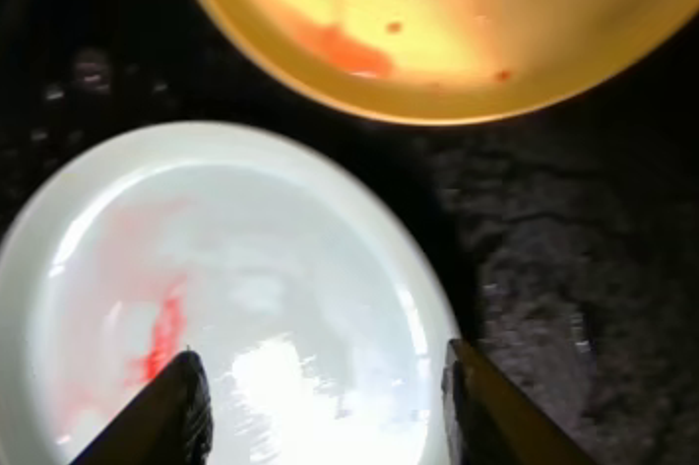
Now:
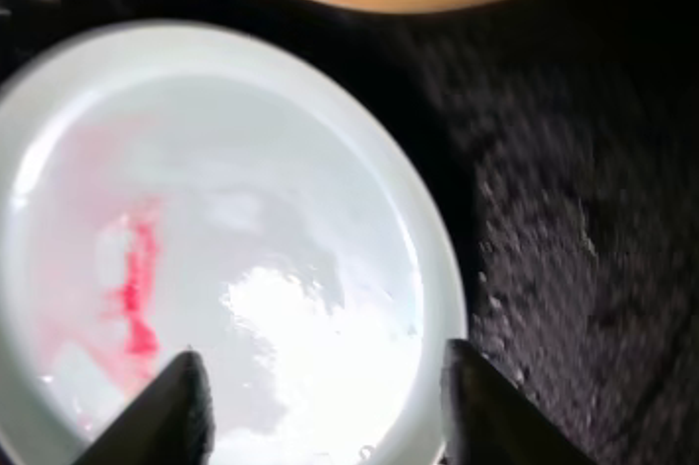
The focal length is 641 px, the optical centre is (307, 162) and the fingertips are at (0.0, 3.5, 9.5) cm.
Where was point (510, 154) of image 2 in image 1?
[512, 258]
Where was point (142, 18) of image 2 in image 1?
[188, 119]
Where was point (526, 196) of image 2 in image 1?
[526, 296]
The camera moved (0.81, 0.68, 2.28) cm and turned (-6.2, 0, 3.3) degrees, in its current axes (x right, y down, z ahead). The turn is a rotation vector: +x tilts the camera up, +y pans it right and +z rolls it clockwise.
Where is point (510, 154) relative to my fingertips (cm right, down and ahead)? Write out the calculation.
Same point in image 1: (512, 258)
Lens distortion: small
Without the rotation = (512, 258) rotated by (6.2, 0, -3.3) degrees = (513, 176)
Shift in y = 176 - 154 = 22 px
Pixels from centre = 176 - 162 = 14 px
Depth = (focal length * move down - pixels from centre * move ahead) / shift = (641 * 0.68 - 14 * 2.28) / 22 = (435.88 - 31.92) / 22 = 403.96 / 22 = 18.4 cm
Right of the camera = (x - centre x) * depth / focal length = (510 - 307) * 18.4 / 641 = 5.8 cm
Down from the camera = (y - centre y) * depth / focal length = (154 - 162) * 18.4 / 641 = -0.2 cm
Offset = (right, down, depth) - fingertips = (5.8, -0.2, 18.4) - (0.0, 3.5, 9.5) = (5.8, -3.7, 8.9) cm
If I closed now, would that point be between the fingertips? no
